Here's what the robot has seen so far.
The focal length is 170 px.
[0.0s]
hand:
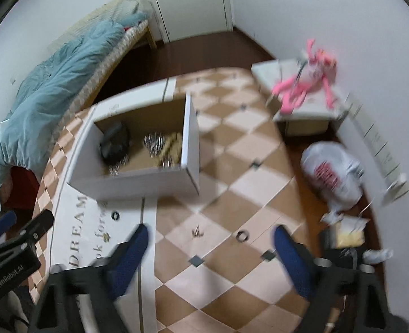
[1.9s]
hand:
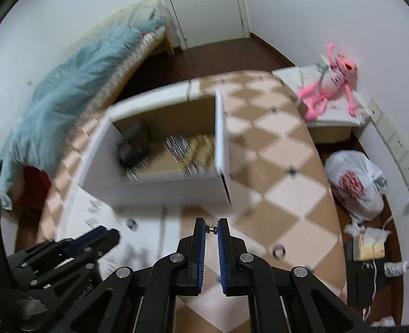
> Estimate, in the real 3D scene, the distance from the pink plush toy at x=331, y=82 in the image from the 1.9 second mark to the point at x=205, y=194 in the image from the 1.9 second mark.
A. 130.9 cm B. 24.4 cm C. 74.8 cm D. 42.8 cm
C. 74.8 cm
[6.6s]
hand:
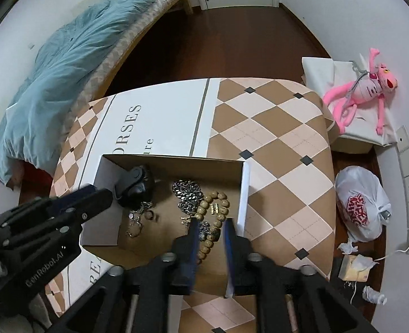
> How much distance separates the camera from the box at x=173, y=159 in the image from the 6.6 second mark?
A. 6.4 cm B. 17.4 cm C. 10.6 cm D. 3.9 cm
B. 17.4 cm
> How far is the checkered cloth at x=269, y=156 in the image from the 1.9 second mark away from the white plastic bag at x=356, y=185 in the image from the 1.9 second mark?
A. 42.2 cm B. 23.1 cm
A. 42.2 cm
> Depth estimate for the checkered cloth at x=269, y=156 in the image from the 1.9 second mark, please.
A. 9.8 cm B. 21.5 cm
B. 21.5 cm
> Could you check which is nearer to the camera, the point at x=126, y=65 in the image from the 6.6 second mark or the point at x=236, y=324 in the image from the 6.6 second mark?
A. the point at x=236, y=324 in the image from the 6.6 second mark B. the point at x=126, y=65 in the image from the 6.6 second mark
A. the point at x=236, y=324 in the image from the 6.6 second mark
